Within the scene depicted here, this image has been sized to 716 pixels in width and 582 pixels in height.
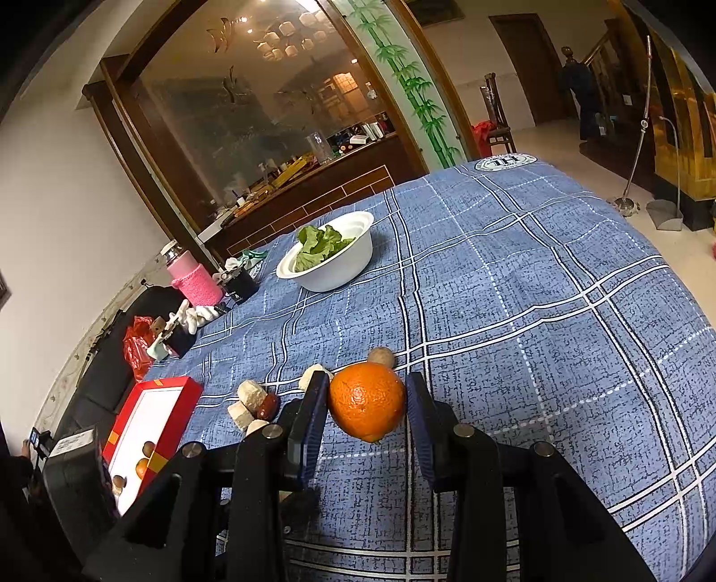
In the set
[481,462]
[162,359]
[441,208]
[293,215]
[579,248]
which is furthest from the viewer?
[293,215]

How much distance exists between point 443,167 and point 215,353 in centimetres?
119.5

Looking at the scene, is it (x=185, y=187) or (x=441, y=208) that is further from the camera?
(x=185, y=187)

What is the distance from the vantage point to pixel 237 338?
1.212 ft

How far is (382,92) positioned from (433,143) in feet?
1.11

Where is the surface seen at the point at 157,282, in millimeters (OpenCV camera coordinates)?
(-1386, -170, 1455)

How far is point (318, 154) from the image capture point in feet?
3.48

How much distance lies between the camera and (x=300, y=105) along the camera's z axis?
1.04m

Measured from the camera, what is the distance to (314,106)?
1.03 meters

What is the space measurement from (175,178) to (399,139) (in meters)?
1.28

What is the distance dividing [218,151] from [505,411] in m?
1.70

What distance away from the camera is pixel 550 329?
0.17 meters

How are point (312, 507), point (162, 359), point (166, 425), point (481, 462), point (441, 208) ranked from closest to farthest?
point (481, 462), point (312, 507), point (166, 425), point (441, 208), point (162, 359)

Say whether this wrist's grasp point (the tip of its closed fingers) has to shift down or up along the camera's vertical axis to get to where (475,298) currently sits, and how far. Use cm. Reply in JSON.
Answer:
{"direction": "up", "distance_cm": 4.5}

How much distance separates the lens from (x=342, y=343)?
27.1 centimetres

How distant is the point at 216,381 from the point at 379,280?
0.24m

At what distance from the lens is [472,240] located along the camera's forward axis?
28.8 centimetres

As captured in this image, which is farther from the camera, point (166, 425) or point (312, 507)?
point (166, 425)

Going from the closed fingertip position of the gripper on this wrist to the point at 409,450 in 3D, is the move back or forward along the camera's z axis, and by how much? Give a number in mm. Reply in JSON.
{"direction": "forward", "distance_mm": 28}

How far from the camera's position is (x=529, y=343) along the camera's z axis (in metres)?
0.17

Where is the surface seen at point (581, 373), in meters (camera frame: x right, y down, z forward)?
(0.137, 0.041, 0.131)

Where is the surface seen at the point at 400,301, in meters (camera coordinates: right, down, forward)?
(0.034, -0.006, 0.266)

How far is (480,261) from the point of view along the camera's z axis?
252mm

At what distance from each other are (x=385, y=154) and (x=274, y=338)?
94.5cm

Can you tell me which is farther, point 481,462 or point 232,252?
point 232,252

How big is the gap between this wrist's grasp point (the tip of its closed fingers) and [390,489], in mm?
77

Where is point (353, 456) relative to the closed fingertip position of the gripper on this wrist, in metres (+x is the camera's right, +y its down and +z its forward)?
(-0.009, 0.066, 0.042)
